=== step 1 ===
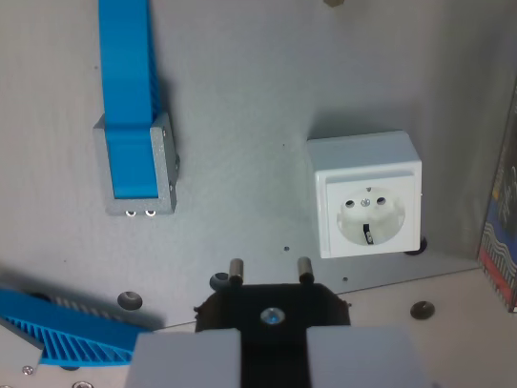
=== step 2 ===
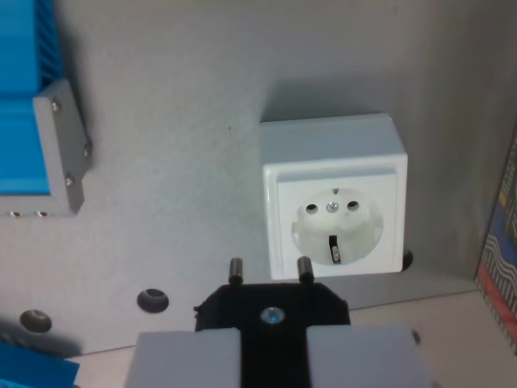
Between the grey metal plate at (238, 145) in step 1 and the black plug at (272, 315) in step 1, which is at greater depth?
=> The grey metal plate is further away.
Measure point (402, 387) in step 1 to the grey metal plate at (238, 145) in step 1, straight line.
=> I get 28.6 centimetres.
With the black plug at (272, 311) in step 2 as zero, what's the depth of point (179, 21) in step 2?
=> Looks like 14.3 centimetres.
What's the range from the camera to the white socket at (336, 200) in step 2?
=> 26.3 centimetres, roughly.
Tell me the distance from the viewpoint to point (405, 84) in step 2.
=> Point (405, 84) in step 2 sits about 27.4 centimetres away.
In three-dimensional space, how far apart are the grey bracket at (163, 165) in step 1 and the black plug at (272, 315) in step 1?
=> It comes to 22.9 centimetres.
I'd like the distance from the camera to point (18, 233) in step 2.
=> About 31.1 centimetres from the camera.
